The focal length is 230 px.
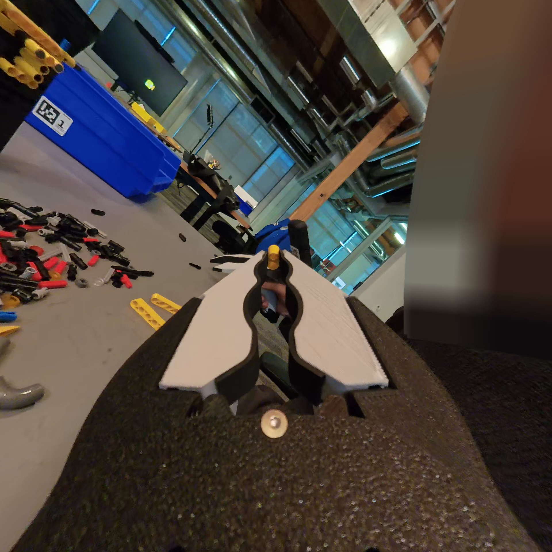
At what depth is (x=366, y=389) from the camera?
0.207 ft

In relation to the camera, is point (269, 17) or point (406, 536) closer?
point (406, 536)

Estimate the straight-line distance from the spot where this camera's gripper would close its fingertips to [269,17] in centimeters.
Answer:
521.9

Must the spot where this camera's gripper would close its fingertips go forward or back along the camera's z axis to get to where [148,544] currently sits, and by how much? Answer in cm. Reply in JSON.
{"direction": "back", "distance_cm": 11.6}

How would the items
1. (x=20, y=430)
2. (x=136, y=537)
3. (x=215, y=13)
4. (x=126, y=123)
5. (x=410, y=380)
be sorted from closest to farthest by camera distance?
(x=136, y=537), (x=410, y=380), (x=20, y=430), (x=126, y=123), (x=215, y=13)

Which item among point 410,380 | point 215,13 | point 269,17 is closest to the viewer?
point 410,380

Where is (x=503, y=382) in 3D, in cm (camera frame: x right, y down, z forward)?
(18.2, 8.5, 18.5)

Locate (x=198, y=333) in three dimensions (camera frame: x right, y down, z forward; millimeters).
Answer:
(-26, 20, 79)

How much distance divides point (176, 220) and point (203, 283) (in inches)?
9.37

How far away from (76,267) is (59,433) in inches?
5.02

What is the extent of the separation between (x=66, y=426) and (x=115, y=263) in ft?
0.536

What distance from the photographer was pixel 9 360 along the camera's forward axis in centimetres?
11.4

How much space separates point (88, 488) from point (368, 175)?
4.450 metres

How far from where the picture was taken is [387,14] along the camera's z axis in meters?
1.968

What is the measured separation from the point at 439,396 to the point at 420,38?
11.170 ft

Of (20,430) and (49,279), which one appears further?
(49,279)

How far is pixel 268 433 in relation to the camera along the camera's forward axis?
0.051 metres

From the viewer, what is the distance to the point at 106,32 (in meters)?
4.391

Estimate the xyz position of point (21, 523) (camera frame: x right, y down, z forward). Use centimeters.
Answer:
(-9.0, 8.7, 8.2)

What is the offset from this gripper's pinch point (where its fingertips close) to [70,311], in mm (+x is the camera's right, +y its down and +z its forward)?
(-140, 39, 5)

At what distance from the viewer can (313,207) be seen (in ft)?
9.384

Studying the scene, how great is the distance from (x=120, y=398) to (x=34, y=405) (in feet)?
0.299

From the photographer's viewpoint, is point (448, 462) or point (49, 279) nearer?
point (448, 462)

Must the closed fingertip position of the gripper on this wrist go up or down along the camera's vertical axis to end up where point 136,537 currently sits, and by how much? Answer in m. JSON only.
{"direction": "down", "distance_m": 0.057}

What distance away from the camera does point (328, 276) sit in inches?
164.70

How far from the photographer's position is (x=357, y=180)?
153.06 inches

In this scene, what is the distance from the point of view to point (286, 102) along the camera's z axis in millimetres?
4417
